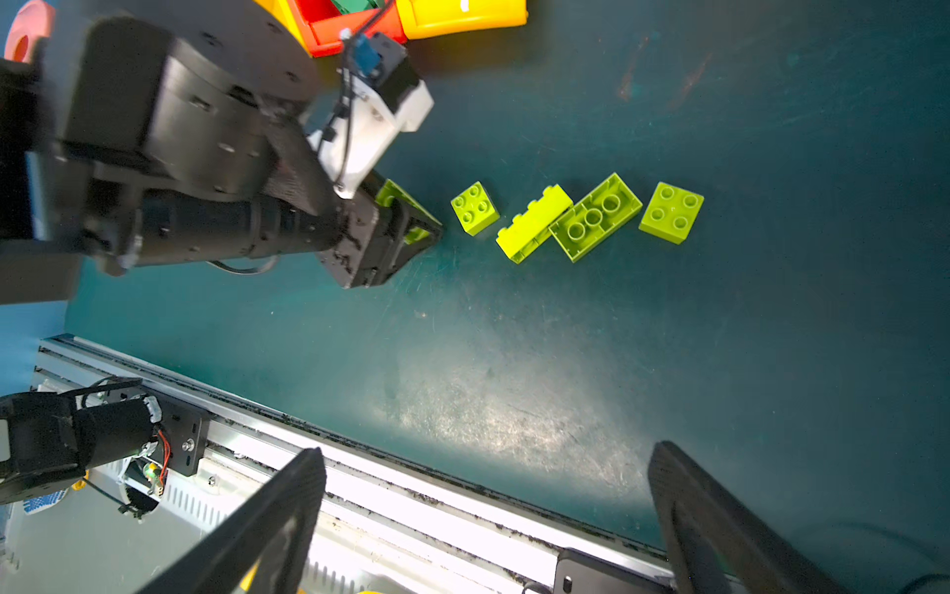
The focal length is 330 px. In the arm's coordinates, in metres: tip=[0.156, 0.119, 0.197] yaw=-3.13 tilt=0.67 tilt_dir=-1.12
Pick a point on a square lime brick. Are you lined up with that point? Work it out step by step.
Square lime brick: at (668, 221)
Where the gripper would land if lowered straight down: (554, 385)
Error right in the image ≈ 0.087 m
Error up in the image ≈ 0.116 m
Image right, in the arm's axes = (cos(yaw), sin(yaw)) = (cos(-3.13), sin(-3.13)) = (-1.000, -0.012)
Image up, in the arm's axes = (-sin(yaw), cos(yaw)) = (0.012, -1.000)
Move = error right × image right + error up × image up = 0.087 × (-1.000, -0.012) + 0.116 × (0.012, -1.000) = (-0.086, -0.117) m
Target = tip + move = (0.156, 0.119) + (-0.086, -0.117) = (0.070, 0.002) m
Distance to move = √((-0.086)² + (-0.117)²) = 0.145 m
Lined up (within 0.02 m)? 0.145 ≥ 0.02, so no
